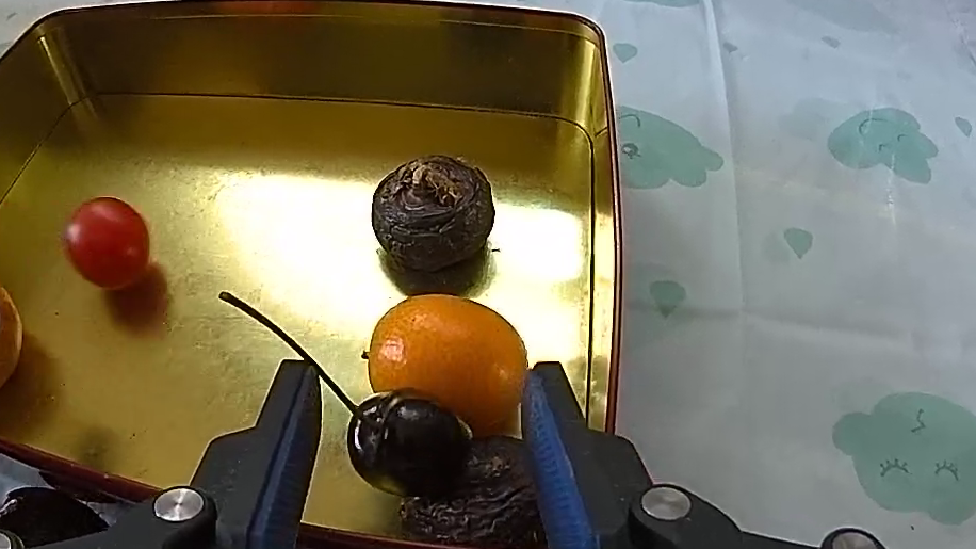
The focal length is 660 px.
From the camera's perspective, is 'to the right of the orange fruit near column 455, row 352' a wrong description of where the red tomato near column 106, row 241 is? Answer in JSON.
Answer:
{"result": "yes"}
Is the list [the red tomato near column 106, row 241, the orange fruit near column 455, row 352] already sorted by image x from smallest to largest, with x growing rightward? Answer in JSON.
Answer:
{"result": "yes"}
